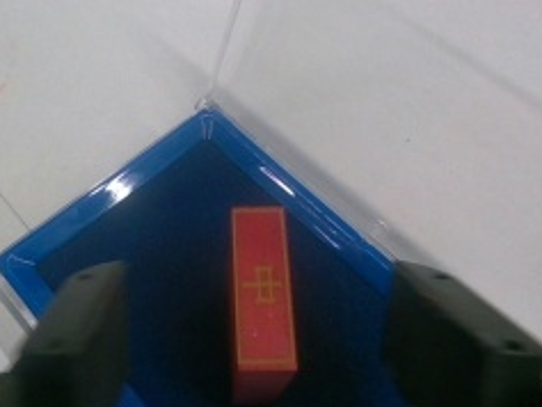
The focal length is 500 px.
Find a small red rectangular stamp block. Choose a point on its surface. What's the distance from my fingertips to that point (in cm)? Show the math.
Where the fingertips would meet: pixel (251, 298), depth ≈ 11.2 cm
Small red rectangular stamp block: pixel (264, 339), depth ≈ 8.7 cm
Ahead = object depth - fingertip depth = 8.7 - 11.2 = -2.5 cm
Right of the fingertips ≈ 0.0 cm
Down from the fingertips ≈ 0.6 cm
Distance = sqrt(ahead^2 + right^2 + down^2) = sqrt((-2.5)^2 + 0.0^2 + 0.6^2) = 2.6 cm
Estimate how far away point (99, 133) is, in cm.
17.7
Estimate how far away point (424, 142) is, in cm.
17.3
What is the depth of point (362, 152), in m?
0.172
